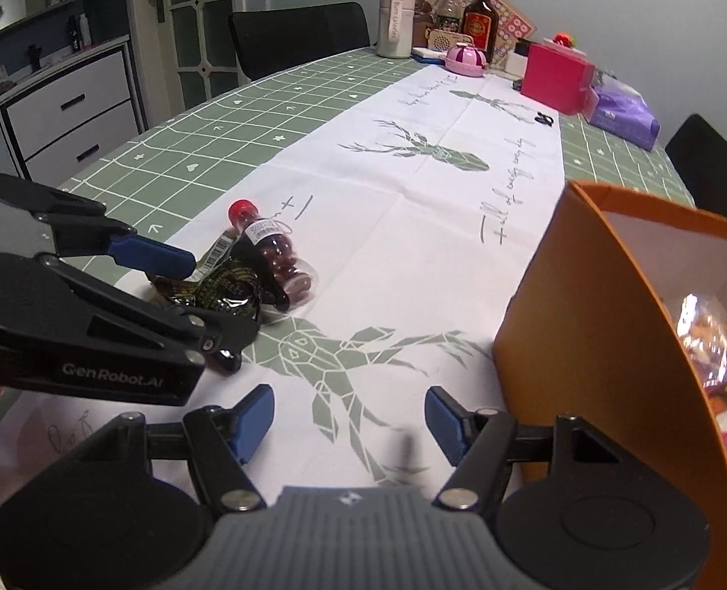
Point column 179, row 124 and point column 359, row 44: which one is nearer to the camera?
point column 179, row 124
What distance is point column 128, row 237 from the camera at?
about 6.4 inches
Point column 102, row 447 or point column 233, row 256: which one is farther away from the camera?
point column 233, row 256
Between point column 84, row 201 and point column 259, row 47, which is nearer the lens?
point column 84, row 201
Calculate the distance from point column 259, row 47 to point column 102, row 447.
about 31.7 inches
